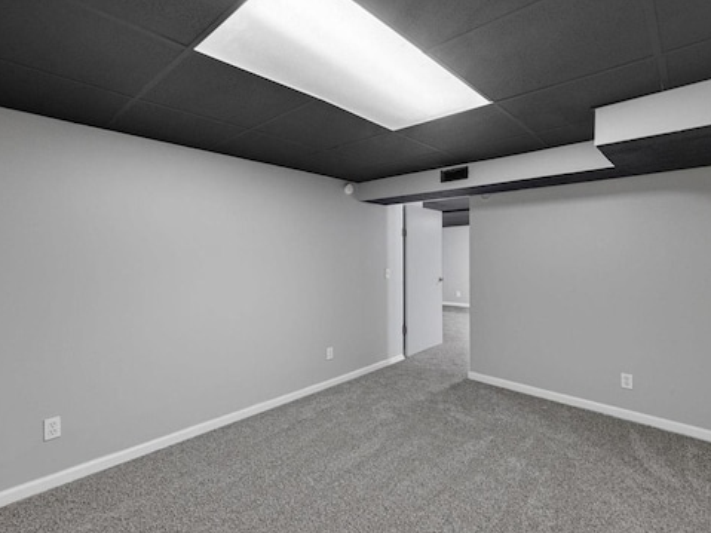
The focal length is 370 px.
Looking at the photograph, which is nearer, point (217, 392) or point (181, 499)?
point (181, 499)

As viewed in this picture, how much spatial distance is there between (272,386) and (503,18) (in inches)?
128

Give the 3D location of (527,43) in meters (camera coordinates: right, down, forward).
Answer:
(0.74, -0.97, 1.57)

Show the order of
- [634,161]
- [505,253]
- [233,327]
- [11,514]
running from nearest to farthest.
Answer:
[11,514] < [634,161] < [233,327] < [505,253]

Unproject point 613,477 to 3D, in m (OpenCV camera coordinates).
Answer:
(1.62, 1.32, 2.41)

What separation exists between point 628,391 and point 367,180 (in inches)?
126

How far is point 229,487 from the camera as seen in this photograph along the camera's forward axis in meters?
2.28

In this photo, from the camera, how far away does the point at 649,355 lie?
3144mm

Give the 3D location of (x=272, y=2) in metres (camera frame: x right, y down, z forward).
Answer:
(-0.32, -1.00, 1.35)

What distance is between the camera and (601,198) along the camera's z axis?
3.35m

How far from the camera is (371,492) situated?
2254mm

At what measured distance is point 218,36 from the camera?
4.96 ft

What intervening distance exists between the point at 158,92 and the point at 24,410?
6.61ft

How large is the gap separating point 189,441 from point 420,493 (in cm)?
176

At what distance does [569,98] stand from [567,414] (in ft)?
8.70

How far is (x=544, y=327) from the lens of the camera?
3747 millimetres

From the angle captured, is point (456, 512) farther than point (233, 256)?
No

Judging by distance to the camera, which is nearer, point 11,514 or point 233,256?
point 11,514

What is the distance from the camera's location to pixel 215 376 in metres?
3.08

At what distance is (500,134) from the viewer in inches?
109

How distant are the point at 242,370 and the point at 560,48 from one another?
10.3 ft

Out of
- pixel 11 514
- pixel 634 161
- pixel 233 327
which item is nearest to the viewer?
pixel 11 514

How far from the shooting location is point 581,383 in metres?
3.52
